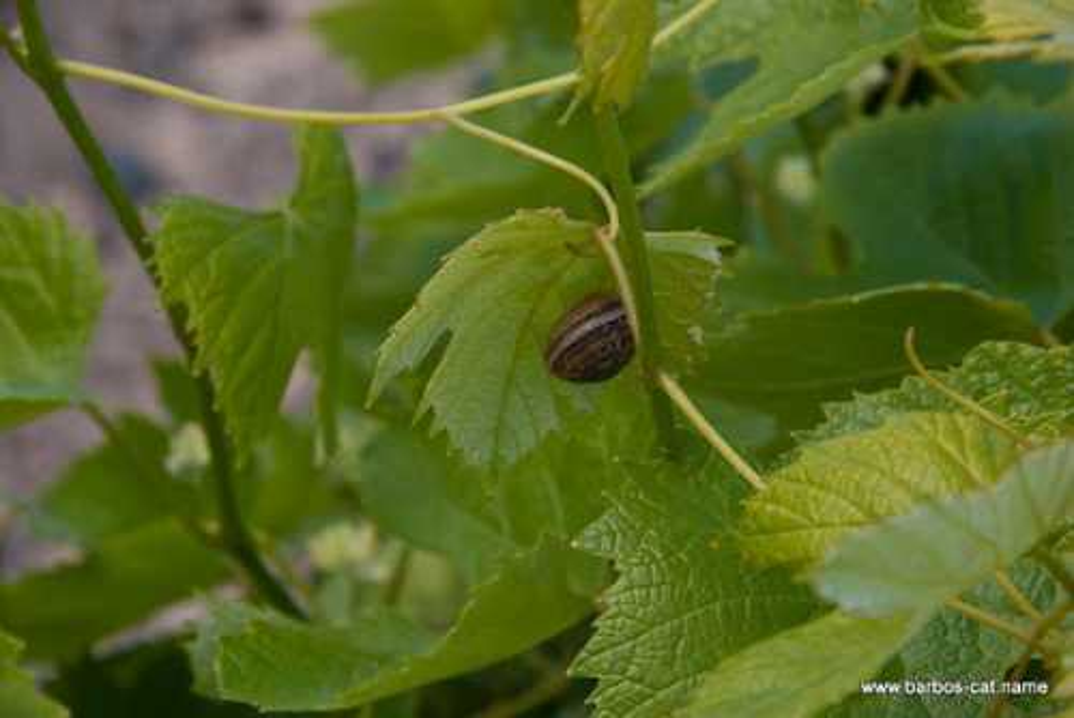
### Which one's further back, the green leaf at column 385, row 648 or the snail shell at column 591, row 340?
green leaf

### If I'm looking through this camera, how far away is the leaf stalk at column 636, row 267, in millimetres? Roughly is fine.
687

### Depth of pixel column 1012, row 527 from the viewer, in millimetres? Roughly is fine.
584

### In this picture, how far from the camera is pixel column 920, row 396, in millimetres? Roughly is fine.
705

### please estimate depth for pixel column 965, row 194
Use millimetres. Roughly is fine.
910

### Can you tell how far pixel column 639, row 435 is from the camera, in millimetres? Roughly is fine.
770

### The leaf stalk at column 636, row 267 to the snail shell at column 591, row 340, how far, in millimetres? Roughly is fine.
28

